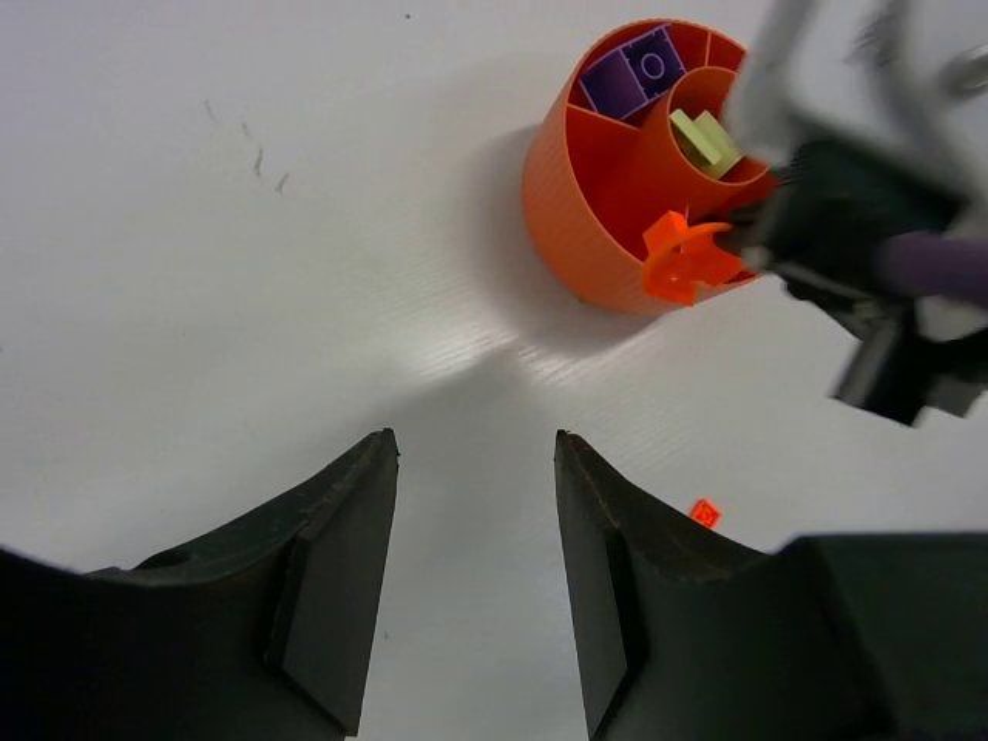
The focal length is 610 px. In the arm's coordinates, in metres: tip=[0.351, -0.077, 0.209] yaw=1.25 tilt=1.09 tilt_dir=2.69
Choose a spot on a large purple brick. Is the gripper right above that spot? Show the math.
Large purple brick: at (633, 76)
Spot straight below the gripper: (402, 476)
Offset right in the image ≈ 0.102 m
Offset up in the image ≈ 0.192 m
Image right, in the arm's axes = (cos(yaw), sin(yaw)) = (cos(1.25), sin(1.25)) = (0.315, 0.949)
Image up, in the arm's axes = (-sin(yaw), cos(yaw)) = (-0.949, 0.315)
Move = offset right * image right + offset up * image up = 0.102 * (0.315, 0.949) + 0.192 * (-0.949, 0.315) = (-0.150, 0.157) m
New position = tip + move = (0.351, -0.077) + (-0.150, 0.157) = (0.201, 0.080) m
Distance to move = sqrt((-0.150)^2 + 0.157^2) = 0.217 m
Lined up (within 0.02 m)? 0.217 >= 0.02, so no
